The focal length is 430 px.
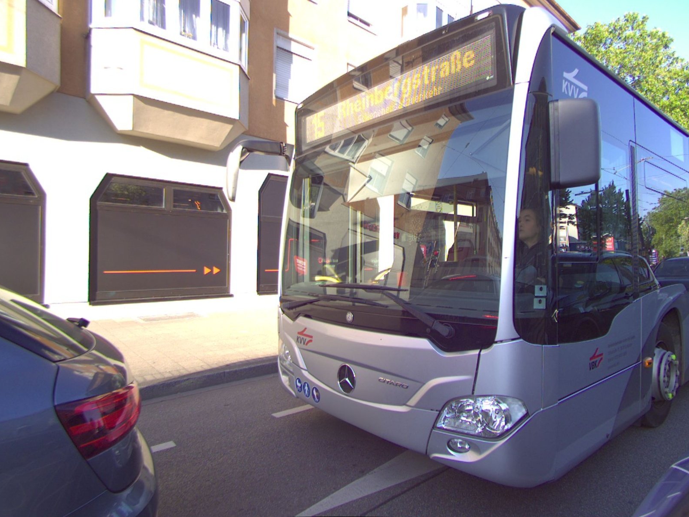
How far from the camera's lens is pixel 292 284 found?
3.80m

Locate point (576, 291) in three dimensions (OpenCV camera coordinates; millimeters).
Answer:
(1738, 236, 3219)

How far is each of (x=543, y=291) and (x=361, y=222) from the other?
84.3 inches

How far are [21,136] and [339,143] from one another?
22.4 feet

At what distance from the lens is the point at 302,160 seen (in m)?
4.17

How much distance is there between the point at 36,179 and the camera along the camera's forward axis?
24.6ft

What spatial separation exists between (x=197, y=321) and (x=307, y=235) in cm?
489

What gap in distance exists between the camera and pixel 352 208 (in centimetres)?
462

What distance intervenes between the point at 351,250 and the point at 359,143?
157cm

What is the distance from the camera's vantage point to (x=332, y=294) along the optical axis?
3.26 metres

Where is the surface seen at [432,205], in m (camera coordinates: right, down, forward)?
(0.78, -0.45, 3.81)

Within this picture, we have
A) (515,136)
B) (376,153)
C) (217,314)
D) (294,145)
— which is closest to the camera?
(515,136)

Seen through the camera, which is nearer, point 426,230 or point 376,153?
point 376,153

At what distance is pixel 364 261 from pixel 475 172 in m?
2.21

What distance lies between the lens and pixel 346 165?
3.57 metres

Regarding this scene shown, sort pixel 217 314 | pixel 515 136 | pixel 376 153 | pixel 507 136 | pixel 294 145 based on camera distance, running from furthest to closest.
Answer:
1. pixel 217 314
2. pixel 294 145
3. pixel 376 153
4. pixel 507 136
5. pixel 515 136

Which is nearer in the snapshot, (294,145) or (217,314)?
(294,145)

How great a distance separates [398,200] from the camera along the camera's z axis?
5.14 m

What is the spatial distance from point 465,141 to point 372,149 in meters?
0.80

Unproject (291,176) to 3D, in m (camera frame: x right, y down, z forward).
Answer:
(-0.50, -0.74, 4.01)

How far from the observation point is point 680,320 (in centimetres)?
422

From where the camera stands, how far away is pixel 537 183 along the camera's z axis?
2284 millimetres

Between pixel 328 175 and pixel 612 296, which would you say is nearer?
pixel 612 296
